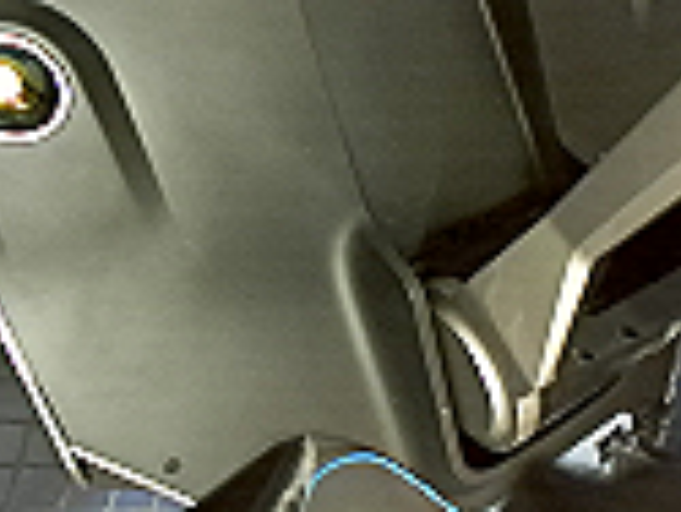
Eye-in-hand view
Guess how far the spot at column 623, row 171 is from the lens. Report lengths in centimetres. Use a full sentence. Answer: From the lens, the spot at column 623, row 171 is about 19.9 cm away.
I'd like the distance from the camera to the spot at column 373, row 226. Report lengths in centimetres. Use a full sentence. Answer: Relative to the camera, the spot at column 373, row 226 sits at a depth of 32.9 cm.
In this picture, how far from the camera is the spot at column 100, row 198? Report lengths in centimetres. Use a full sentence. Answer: From where the picture was taken, the spot at column 100, row 198 is about 27.7 cm away.
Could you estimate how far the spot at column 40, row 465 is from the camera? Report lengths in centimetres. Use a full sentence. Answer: The spot at column 40, row 465 has a depth from the camera of 54.7 cm.
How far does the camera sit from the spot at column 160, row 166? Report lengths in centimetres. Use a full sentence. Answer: The range from the camera to the spot at column 160, row 166 is 28.8 cm.
